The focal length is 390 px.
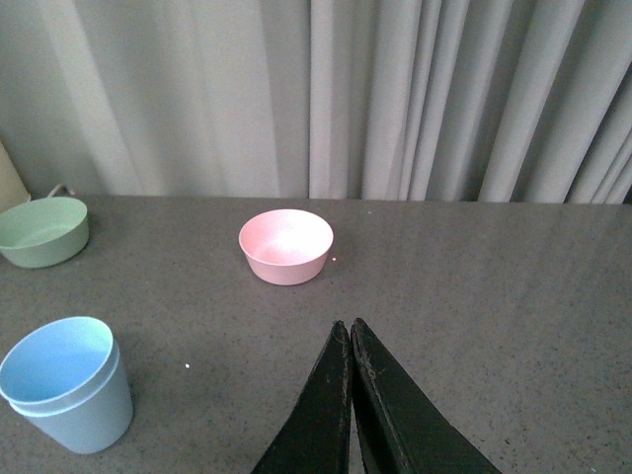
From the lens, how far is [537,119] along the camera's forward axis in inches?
22.24

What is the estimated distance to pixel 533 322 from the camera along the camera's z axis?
44.4cm

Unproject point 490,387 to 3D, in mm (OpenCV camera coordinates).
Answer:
(167, 140, 375)

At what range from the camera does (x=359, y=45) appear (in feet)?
1.720

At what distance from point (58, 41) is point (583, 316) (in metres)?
0.748

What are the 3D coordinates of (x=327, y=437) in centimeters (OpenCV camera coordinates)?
(0.2, 3.1, 6.2)

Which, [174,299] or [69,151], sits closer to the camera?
[174,299]

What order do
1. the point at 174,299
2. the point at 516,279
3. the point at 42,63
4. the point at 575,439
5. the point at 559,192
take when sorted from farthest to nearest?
the point at 559,192, the point at 42,63, the point at 516,279, the point at 174,299, the point at 575,439

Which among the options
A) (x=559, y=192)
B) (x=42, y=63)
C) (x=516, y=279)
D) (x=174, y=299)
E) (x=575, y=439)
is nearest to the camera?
(x=575, y=439)

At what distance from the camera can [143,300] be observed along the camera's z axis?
46.6 centimetres

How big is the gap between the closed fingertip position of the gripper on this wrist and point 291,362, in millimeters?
314

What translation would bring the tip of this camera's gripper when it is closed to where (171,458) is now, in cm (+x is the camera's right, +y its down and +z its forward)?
(-12.6, 15.5, 21.8)

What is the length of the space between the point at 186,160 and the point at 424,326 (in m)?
0.458

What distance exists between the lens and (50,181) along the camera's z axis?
2.236 ft

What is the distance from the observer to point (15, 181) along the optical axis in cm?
59.3

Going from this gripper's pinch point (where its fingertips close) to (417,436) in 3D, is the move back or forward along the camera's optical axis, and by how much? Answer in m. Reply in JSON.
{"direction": "back", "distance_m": 0.038}

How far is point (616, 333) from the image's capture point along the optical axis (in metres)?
0.431

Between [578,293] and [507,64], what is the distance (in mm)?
327

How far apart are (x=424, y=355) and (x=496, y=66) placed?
41.3cm

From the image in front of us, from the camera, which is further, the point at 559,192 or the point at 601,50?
the point at 559,192

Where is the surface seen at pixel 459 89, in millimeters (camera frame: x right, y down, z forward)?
(204, -217, 557)

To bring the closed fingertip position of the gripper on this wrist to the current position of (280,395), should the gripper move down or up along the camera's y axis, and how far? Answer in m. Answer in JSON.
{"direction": "down", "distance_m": 0.121}

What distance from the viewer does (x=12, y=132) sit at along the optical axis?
61.1cm

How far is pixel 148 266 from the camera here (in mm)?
519

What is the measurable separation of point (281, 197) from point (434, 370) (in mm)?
386

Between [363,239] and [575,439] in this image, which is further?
[363,239]

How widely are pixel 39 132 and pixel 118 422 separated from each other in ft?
1.734
